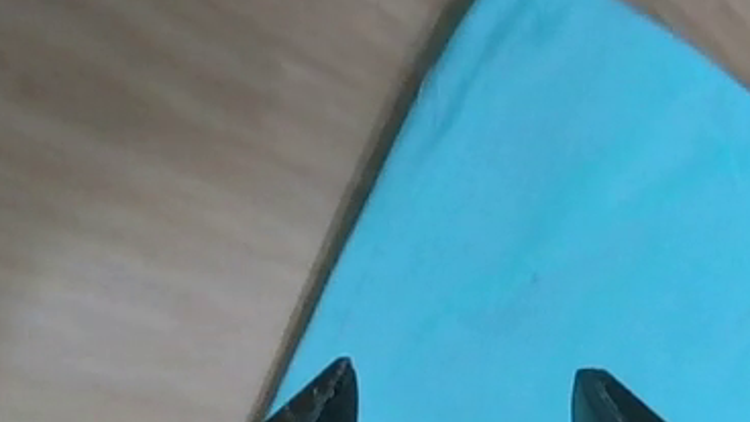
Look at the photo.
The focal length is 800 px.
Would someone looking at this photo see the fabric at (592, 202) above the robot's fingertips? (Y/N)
Y
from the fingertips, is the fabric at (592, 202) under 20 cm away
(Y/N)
Y
